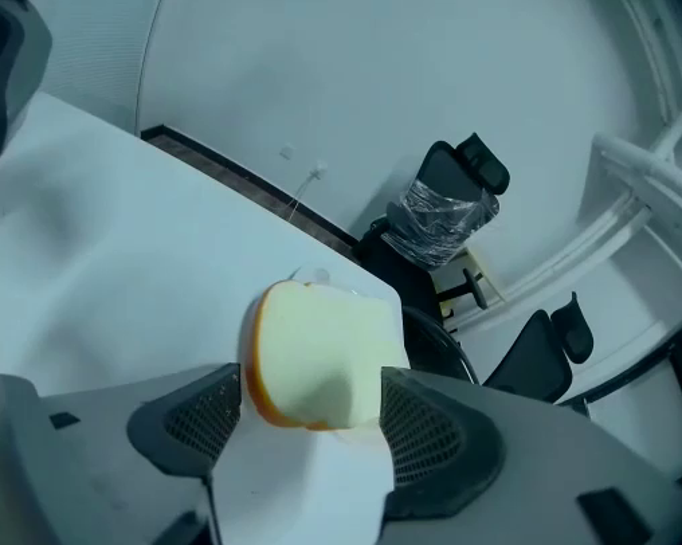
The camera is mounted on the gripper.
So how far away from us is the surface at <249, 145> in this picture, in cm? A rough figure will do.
~122 cm.
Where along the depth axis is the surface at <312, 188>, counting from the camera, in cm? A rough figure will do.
~141 cm.
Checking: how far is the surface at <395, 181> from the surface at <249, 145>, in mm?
~1064 mm.
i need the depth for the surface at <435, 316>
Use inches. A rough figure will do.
~38 in.
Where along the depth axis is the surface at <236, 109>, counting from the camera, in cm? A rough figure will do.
~104 cm.
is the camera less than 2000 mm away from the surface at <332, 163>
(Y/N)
Y.
